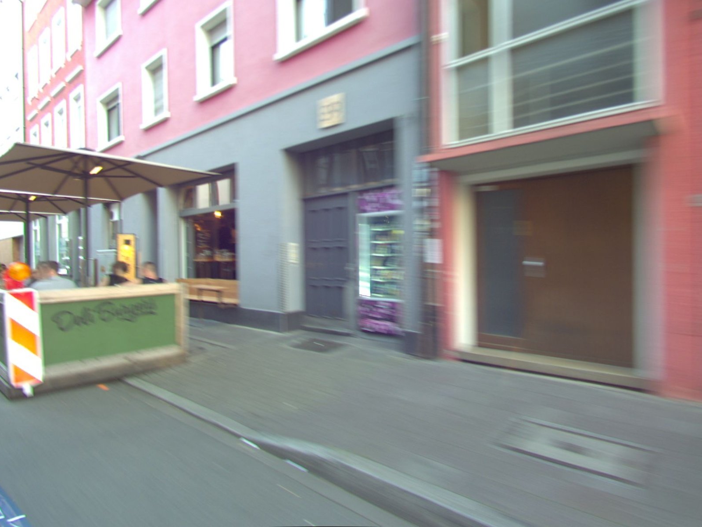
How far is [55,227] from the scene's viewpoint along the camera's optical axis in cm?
1693

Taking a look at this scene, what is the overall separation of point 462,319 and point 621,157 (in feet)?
7.67

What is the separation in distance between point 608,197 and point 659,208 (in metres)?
0.67

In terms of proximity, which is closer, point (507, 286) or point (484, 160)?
point (484, 160)

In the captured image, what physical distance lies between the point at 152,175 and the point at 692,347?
280 inches

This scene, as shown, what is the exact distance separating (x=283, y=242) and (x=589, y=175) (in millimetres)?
4723

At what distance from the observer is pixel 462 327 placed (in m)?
5.45

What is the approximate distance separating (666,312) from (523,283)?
147 centimetres

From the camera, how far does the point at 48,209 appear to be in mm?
10276

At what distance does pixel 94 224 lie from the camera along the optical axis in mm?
13843

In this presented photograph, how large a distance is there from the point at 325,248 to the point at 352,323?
1369 mm

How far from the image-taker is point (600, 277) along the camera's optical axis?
4705 millimetres

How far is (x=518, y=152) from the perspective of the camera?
15.5 feet

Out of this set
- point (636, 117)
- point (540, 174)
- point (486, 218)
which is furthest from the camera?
point (486, 218)

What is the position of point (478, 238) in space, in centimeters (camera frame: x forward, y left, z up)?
(560, -160, 31)

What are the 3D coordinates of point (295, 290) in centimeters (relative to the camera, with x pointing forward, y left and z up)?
(782, 100, -48)

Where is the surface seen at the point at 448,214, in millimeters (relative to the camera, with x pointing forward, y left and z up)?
(5402, -1183, 581)

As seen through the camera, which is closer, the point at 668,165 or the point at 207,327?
the point at 668,165

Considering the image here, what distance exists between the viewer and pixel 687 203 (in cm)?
403

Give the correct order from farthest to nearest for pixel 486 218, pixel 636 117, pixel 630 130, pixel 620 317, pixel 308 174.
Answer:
pixel 308 174 > pixel 486 218 > pixel 620 317 > pixel 630 130 > pixel 636 117

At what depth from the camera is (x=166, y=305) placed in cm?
590

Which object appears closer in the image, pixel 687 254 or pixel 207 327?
pixel 687 254

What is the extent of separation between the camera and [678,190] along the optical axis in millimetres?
3967
